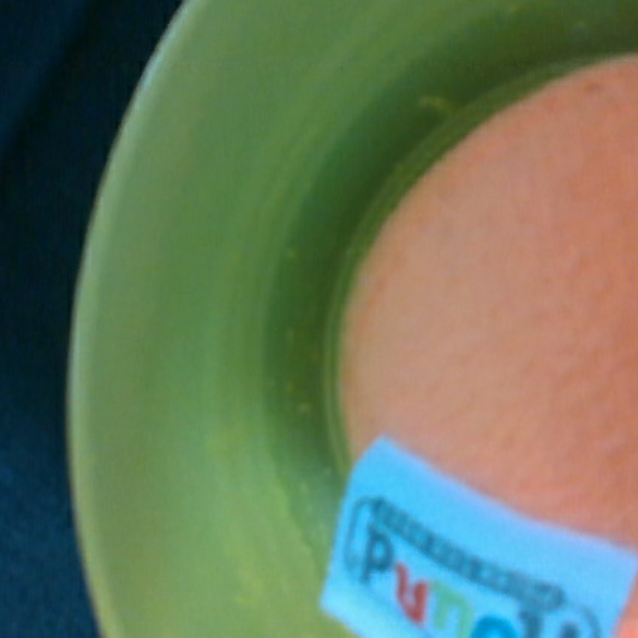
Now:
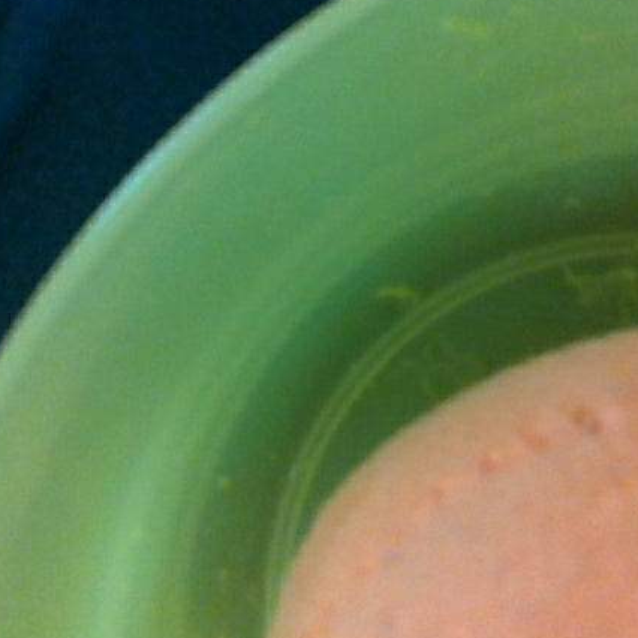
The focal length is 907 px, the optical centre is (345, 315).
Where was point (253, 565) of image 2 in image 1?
[315, 332]
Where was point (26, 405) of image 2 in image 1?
[181, 81]
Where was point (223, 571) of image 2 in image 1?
[292, 331]
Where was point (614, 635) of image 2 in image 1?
[614, 185]
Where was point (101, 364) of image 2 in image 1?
[227, 71]
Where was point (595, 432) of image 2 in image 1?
[601, 87]
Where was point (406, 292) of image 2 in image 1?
[442, 103]
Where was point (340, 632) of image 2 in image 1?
[412, 252]
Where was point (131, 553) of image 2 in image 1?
[231, 272]
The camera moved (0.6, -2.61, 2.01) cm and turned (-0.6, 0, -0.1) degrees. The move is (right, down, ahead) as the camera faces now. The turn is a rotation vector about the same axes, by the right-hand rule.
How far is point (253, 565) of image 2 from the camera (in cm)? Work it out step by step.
Same point in image 1: (315, 332)
Lens distortion: small
Corrected for the turn = (315, 332) rotated by (0.6, 0, 0.1) degrees = (315, 322)
Shift in y = 322 - 565 = -243 px
Pixels from centre = 322 - 315 = 7 px
Depth = (focal length * move down - pixels from centre * move ahead) / shift = (907 * (-2.61) - 7 * 2.01) / (-243) = (-2367.27 - 14.07) / (-243) = -2381.34 / (-243) = 9.8 cm
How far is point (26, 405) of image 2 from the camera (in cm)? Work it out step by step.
Same point in image 1: (181, 81)
Lens distortion: small
Corrected for the turn = (181, 81) rotated by (0.6, 0, 0.1) degrees = (181, 71)
Shift in y = 71 - 405 = -334 px
Pixels from centre = 71 - 315 = -244 px
Depth = (focal length * move down - pixels from centre * move ahead) / shift = (907 * (-2.61) - (-244) * 2.01) / (-334) = (-2367.27 - (-490.44)) / (-334) = -1876.83 / (-334) = 5.6 cm
